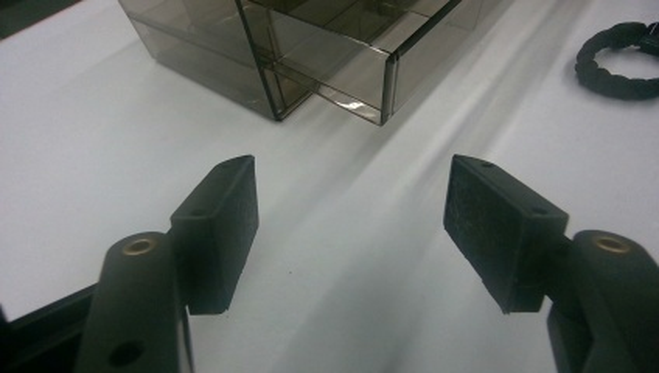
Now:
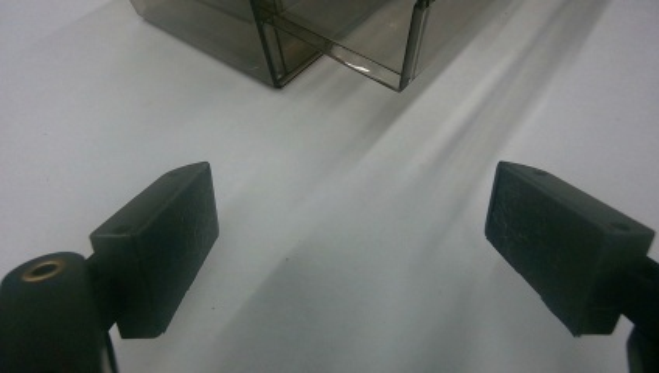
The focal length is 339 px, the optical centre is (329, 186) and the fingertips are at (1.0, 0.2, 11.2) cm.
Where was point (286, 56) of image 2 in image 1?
[285, 93]
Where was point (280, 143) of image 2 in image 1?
[282, 170]
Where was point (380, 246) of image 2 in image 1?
[370, 258]
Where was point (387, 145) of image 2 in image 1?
[375, 170]
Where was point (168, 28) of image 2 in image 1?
[179, 69]
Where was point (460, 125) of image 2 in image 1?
[439, 149]
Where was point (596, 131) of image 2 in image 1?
[558, 150]
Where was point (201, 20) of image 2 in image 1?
[207, 63]
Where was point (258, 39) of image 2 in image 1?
[260, 81]
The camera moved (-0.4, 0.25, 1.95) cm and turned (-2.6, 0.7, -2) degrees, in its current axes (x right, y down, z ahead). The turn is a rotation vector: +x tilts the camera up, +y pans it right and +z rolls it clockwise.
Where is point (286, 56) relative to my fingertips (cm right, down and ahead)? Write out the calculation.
Same point in image 1: (285, 93)
Lens distortion: small
Corrected for the turn = (285, 93) rotated by (2.6, -0.7, 2) degrees = (284, 74)
Disparity in y = 74 - 56 = 18 px
Pixels from centre = 74 - 186 = -112 px
Depth = (focal length · move down - pixels from centre · move ahead) / disparity = (339 · 0.25 - (-112) · 1.95) / 18 = (84.75 - (-218.4)) / 18 = 303.15 / 18 = 16.8 cm
Right of the camera = (x - centre x) · depth / focal length = (286 - 329) · 16.8 / 339 = -2.1 cm
Down from the camera = (y - centre y) · depth / focal length = (56 - 186) · 16.8 / 339 = -6.4 cm
Offset = (right, down, depth) - fingertips = (-2.1, -6.4, 16.8) - (1.0, 0.2, 11.2) = (-3.1, -6.6, 5.6) cm
Between the fingers? no
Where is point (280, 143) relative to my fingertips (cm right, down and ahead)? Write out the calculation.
Same point in image 1: (282, 170)
Lens distortion: small, but the point shifts too little to triangulate reliably
Depth ≈ 14.9 cm
Right of the camera = (x - centre x) · depth / focal length = (280 - 329) · 14.9 / 339 = -2.2 cm
Down from the camera = (y - centre y) · depth / focal length = (143 - 186) · 14.9 / 339 = -1.9 cm
Offset = (right, down, depth) - fingertips = (-2.2, -1.9, 14.9) - (1.0, 0.2, 11.2) = (-3.2, -2.1, 3.7) cm
Between the fingers? no
